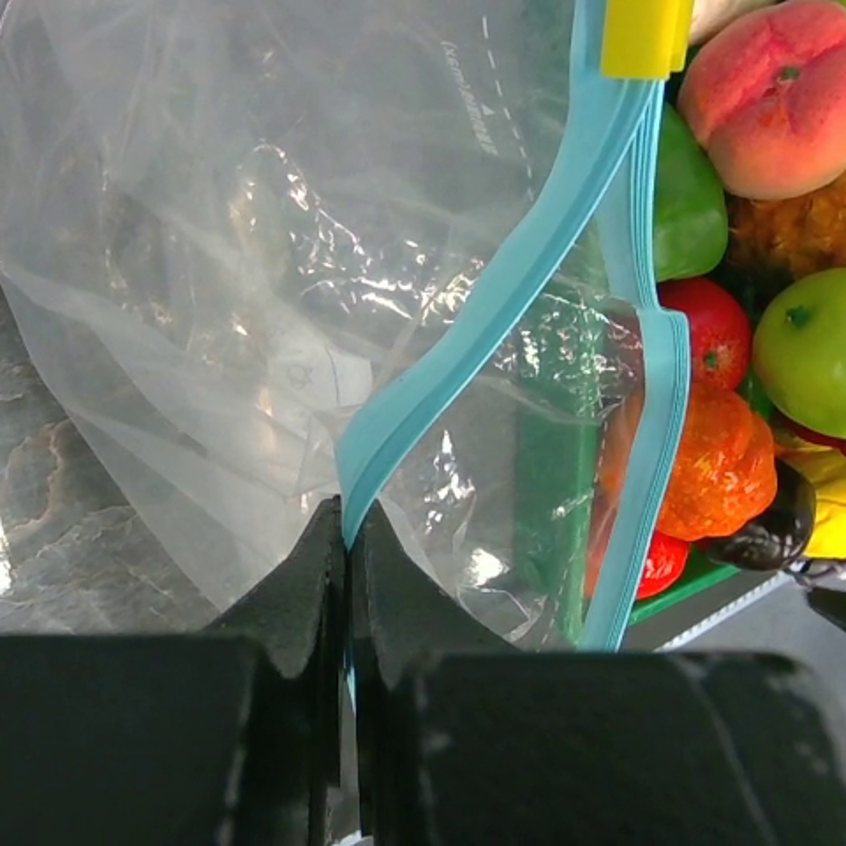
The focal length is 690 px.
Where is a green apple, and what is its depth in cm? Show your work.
Position in the image: (834, 333)
Opposite edges: (831, 270), (831, 434)
Span in pixels = 434 - 270 = 164 px
Physical span ≈ 7.7 cm
Distance from the camera = focal length * physical span / span in pixels = 690 * 7.7 / 164 = 32.4 cm
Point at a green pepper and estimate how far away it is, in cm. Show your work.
Position in the image: (690, 212)
Opposite edges: (690, 131), (690, 275)
Span in pixels = 275 - 131 = 144 px
Physical span ≈ 6.4 cm
Distance from the camera = focal length * physical span / span in pixels = 690 * 6.4 / 144 = 30.7 cm
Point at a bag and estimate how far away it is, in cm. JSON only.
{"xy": [302, 251], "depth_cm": 30.7}
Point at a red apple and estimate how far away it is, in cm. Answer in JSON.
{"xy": [718, 318], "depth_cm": 34.0}
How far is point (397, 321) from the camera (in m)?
0.336
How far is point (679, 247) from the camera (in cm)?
31.0
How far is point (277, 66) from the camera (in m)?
0.280
